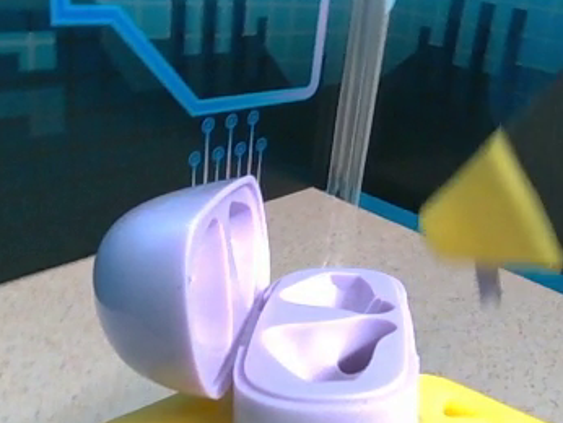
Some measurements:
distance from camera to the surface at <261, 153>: 33.0 in
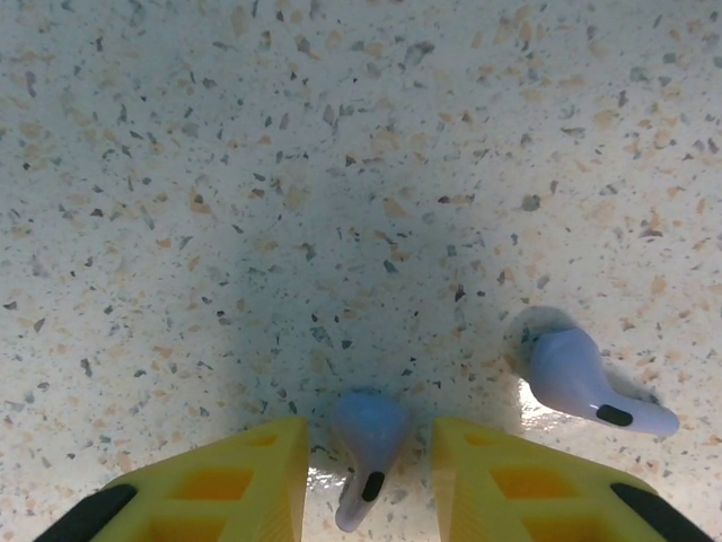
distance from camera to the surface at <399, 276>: 3.6 in
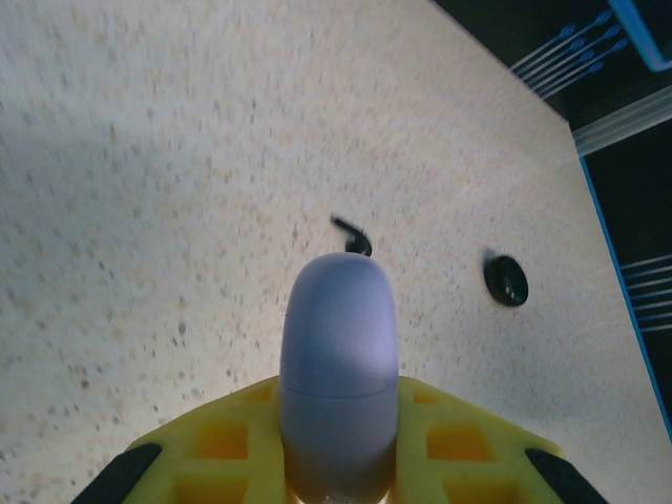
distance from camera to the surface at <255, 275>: 8.3 in
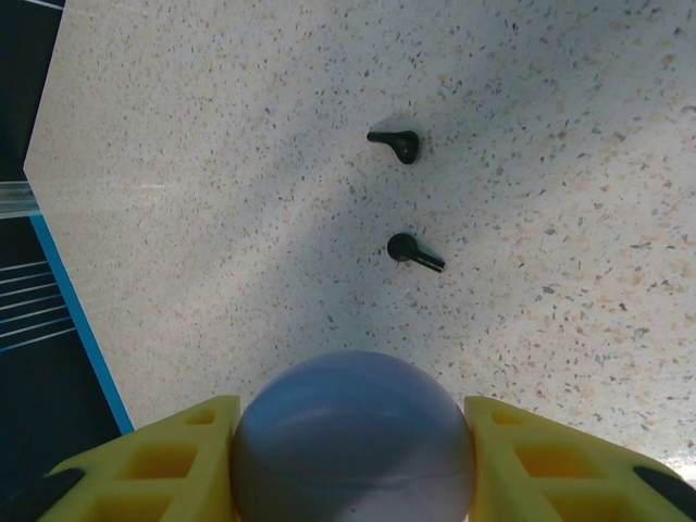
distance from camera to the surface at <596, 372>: 7.3 in
